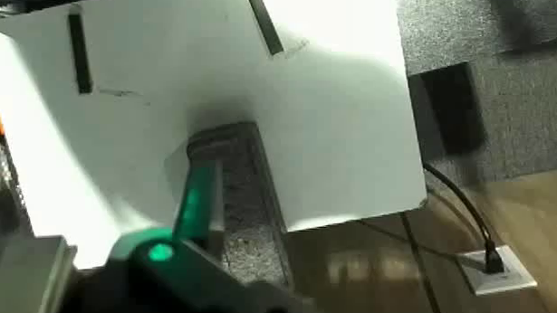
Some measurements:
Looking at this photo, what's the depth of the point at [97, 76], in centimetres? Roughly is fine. It's 48 centimetres away.
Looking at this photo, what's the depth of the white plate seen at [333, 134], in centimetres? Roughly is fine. It's 48 centimetres away.
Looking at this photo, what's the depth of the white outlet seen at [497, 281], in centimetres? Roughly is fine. It's 93 centimetres away.
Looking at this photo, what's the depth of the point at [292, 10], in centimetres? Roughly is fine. It's 46 centimetres away.
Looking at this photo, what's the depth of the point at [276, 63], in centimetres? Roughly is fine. It's 47 centimetres away.
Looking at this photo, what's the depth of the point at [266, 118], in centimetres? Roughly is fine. It's 48 centimetres away.
